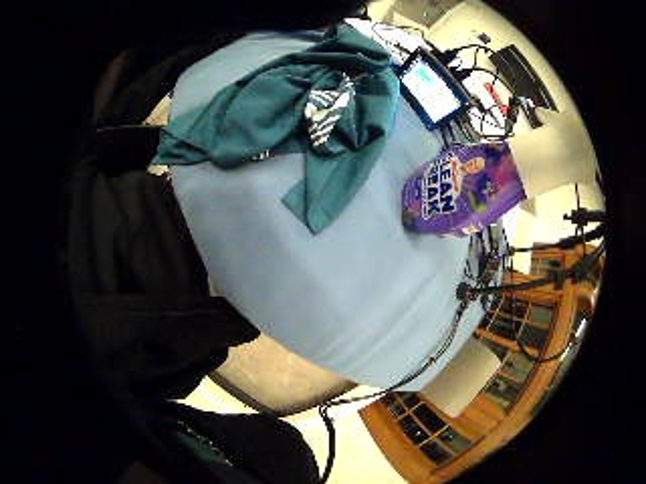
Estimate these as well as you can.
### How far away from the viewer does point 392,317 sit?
183 mm from the camera.

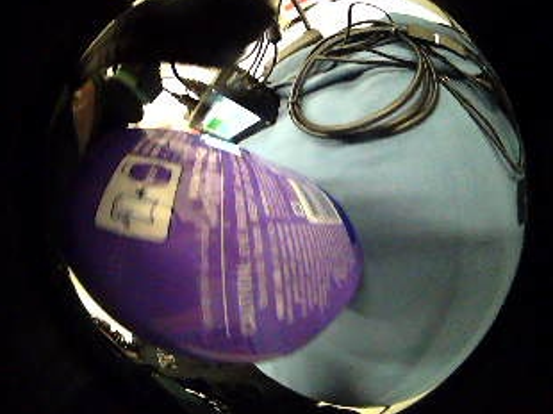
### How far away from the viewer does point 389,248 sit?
61 mm from the camera.

